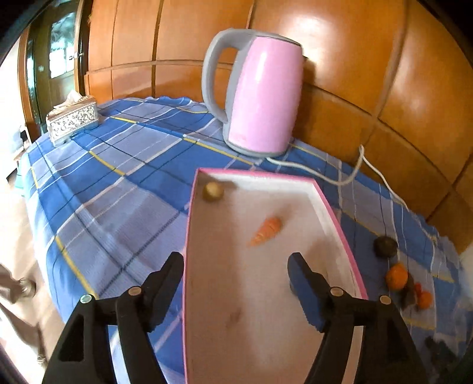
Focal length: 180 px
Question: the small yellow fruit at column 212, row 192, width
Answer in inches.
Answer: 1.1 inches

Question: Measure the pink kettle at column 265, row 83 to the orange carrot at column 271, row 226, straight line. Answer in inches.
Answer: 8.9 inches

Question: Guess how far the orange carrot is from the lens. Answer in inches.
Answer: 8.2 inches

